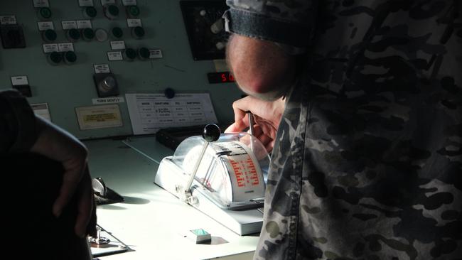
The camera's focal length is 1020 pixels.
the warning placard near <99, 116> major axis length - 0.13 m
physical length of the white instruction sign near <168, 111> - 0.25 m
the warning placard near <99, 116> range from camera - 2.92 m
